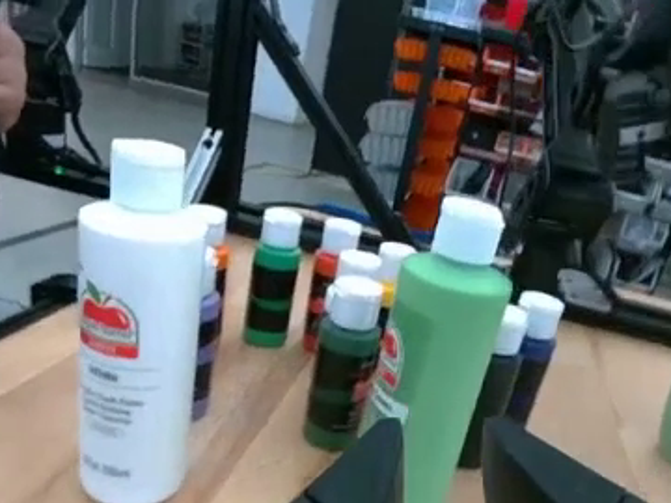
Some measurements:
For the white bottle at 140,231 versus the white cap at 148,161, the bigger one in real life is the white bottle.
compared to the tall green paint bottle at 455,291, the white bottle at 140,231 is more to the left in this shot.
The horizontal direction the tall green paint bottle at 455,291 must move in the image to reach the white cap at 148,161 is left.
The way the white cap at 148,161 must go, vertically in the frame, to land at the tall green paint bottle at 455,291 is down.
